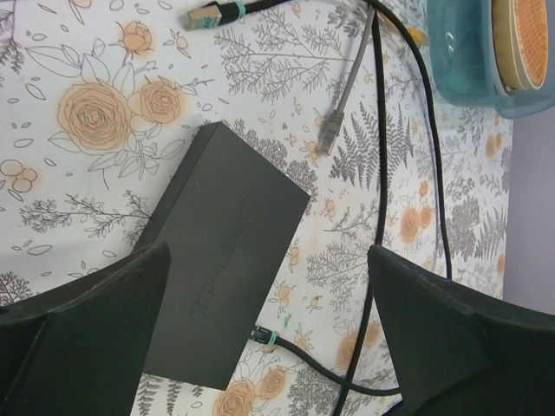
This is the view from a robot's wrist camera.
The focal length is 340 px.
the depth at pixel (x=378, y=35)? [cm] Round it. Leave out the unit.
35
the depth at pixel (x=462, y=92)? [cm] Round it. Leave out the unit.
45
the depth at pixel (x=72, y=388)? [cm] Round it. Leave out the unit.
8
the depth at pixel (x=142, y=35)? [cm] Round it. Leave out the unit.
21
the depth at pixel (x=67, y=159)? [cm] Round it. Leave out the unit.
19
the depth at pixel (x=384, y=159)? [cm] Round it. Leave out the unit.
37
